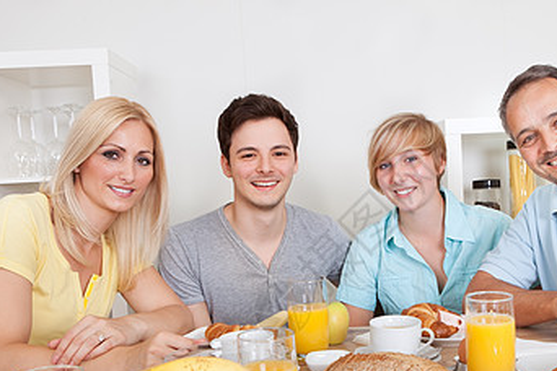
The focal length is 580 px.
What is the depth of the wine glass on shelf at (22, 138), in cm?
222.1
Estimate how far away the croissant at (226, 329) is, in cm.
131.8
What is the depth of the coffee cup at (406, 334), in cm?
109.8
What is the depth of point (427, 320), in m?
1.362
